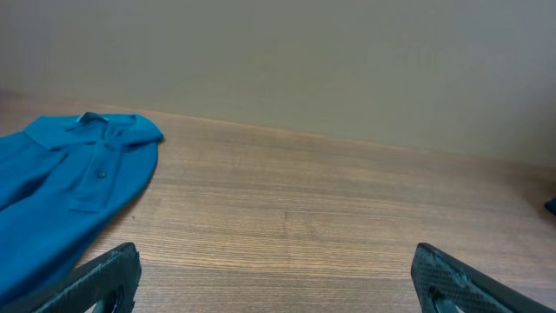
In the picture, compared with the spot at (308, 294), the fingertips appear higher.
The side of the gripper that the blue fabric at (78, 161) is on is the left.
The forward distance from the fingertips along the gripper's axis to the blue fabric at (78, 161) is 0.257 metres.
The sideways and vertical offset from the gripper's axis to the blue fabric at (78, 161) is 0.264 metres to the left and 0.095 metres down.
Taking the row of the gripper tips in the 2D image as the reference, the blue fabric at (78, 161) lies above it.
